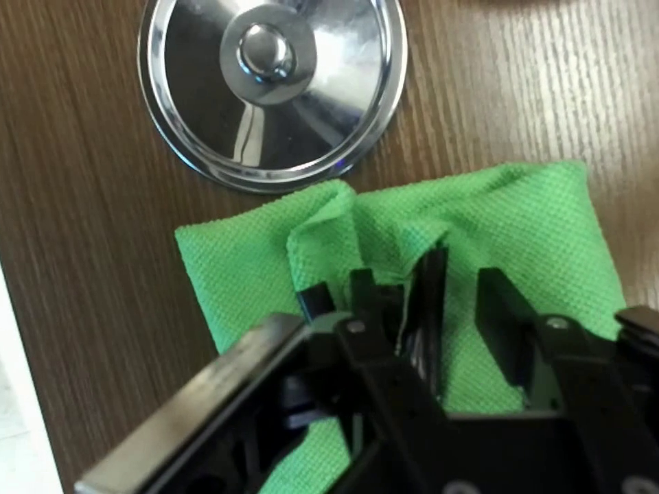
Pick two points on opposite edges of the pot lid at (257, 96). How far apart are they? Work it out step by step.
Real size ≈ 9.7 cm
Opposite edges: (145, 96), (399, 96)
Size in pixels = 399 - 145 = 254 px
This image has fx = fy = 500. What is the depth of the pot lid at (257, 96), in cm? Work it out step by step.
Depth = focal length · real size / size in pixels = 500 · 9.7 / 254 = 19.1 cm
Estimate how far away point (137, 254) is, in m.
0.206
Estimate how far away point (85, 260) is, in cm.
20.9
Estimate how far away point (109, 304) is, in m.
0.210
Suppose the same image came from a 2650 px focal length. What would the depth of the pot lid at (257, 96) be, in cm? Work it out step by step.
Depth = focal length · real size / size in pixels = 2650 · 9.7 / 254 = 101.2 cm
